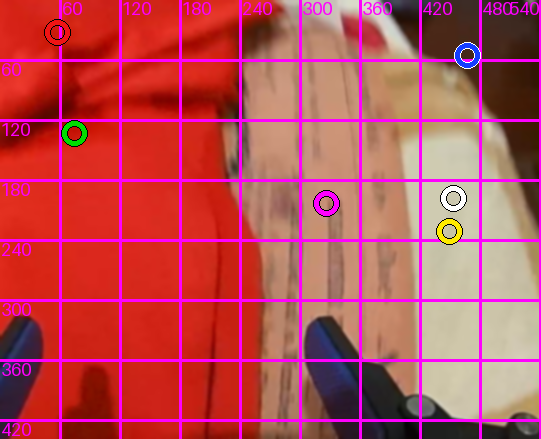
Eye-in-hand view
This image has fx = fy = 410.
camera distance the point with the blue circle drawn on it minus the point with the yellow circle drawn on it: 40 inches.
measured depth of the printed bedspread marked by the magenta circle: 10 inches.
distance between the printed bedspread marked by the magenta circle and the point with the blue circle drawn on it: 53 inches.
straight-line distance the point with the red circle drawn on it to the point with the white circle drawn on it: 12 inches.
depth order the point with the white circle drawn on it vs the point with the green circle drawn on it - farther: The point with the white circle drawn on it.
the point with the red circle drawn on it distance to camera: 10 inches.
